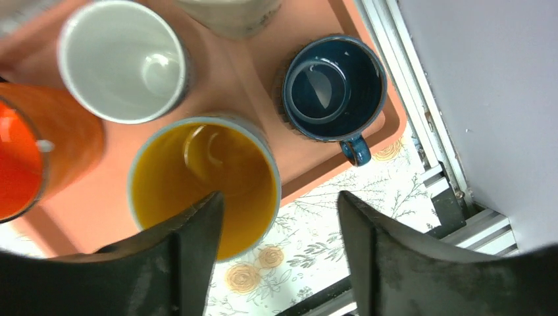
1. How far should I advance the hand so its fingertips are level with the dark blue mug at pixel <332, 86>, in centimeters?
Approx. 13.8 cm
2. Q: lateral offset of the dark blue mug at pixel <332, 86> from the end effector's fingertips. I need it in centimeters.
Right by 4.7 cm
3. How far should the hand move laterally to line up with the pink tray at pixel <260, 92>, in centimeters?
Left by 1.9 cm
4. How far is the white-lined cup at pixel <121, 59> from the end of the gripper fingers, in centimeters?
Approx. 16.0 cm
5. Along the viewing direction, how far away is the pink tray at pixel <260, 92>, in centimeters?
Approx. 25.9 cm
